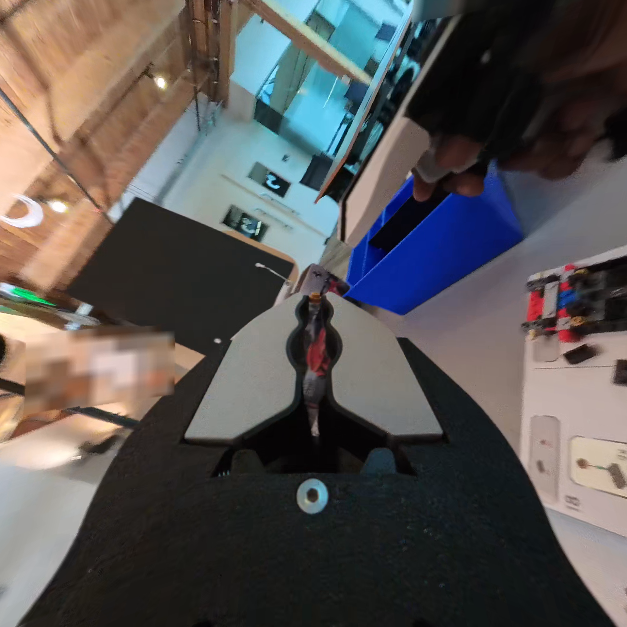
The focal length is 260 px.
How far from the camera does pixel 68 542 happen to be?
3.578 meters

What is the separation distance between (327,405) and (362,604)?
40 millimetres

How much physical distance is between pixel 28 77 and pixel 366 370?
13.194 ft

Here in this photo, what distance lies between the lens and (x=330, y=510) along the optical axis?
0.158 ft

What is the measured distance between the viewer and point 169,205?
455.6 cm

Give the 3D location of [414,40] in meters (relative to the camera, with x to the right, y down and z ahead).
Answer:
(1.208, -3.265, 3.145)

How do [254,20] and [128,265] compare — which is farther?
[254,20]

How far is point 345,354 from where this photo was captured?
0.088 meters

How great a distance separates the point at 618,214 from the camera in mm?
207

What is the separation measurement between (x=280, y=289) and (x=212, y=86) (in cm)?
605.5

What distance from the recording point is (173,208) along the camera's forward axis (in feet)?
15.044

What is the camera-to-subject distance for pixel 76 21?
2488 mm

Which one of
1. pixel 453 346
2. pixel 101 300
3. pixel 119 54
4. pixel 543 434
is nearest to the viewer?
pixel 543 434

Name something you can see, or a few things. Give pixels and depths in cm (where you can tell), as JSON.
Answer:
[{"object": "open instruction booklet", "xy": [576, 458], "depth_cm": 16.2}, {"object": "small lego pin", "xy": [315, 296]}, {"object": "partly built model", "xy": [559, 305], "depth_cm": 20.0}]

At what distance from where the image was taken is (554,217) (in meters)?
0.257

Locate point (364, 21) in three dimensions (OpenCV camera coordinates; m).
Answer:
(0.946, -5.398, 4.867)

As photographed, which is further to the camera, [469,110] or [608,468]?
[608,468]

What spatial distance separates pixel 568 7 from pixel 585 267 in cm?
17.3
